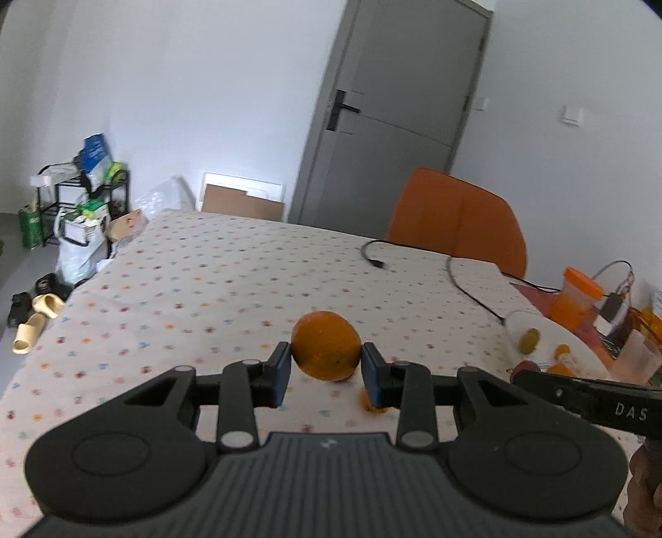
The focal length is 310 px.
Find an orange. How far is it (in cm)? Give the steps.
Pixel: (326, 346)
Opposite edges: (315, 378), (336, 314)
Apparent size = √((336 − 315)² + (378 − 314)²) = 67 px
Actual size ≈ 3.2 cm
Depth = focal length × actual size ÷ apparent size = 310 × 3.2 ÷ 67 = 14.8 cm
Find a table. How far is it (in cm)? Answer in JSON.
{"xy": [215, 290], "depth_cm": 31.9}
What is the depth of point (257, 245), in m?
0.440
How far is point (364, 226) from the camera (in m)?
1.828
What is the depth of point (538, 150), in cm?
103.9
